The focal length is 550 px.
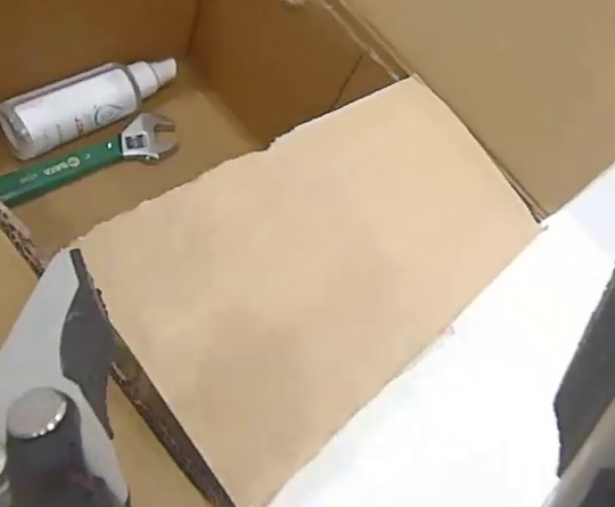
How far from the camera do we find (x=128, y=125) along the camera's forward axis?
42.1 centimetres

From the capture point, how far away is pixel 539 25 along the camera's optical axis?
0.290 m

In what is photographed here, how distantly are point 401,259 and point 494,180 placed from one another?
3.46 inches

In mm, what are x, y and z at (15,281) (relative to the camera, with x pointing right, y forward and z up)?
(-104, 203, -10)

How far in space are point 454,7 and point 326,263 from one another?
0.175 metres

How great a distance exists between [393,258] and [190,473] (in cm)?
12.6

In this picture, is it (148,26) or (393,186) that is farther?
(148,26)

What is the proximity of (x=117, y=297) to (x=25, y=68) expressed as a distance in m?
0.239

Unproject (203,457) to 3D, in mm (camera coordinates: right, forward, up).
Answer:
(-36, 193, -70)

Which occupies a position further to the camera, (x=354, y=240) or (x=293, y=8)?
(x=293, y=8)

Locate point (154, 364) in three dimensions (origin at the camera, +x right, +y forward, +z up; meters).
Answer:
(-0.055, 0.202, -0.039)

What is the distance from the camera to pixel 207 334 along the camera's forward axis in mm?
214

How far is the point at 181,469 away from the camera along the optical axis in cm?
19.6

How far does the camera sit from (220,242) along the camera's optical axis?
0.234 m

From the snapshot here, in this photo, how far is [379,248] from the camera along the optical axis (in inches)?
10.16

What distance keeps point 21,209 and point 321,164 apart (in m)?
0.223

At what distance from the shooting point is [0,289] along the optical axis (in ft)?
0.654

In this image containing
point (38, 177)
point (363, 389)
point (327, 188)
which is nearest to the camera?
point (363, 389)

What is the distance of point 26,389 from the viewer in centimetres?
9.4

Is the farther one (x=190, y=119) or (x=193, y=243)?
(x=190, y=119)

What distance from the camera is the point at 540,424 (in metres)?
0.439

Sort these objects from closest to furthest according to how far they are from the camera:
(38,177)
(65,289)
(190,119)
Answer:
(65,289) → (38,177) → (190,119)

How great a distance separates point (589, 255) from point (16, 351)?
1.848ft
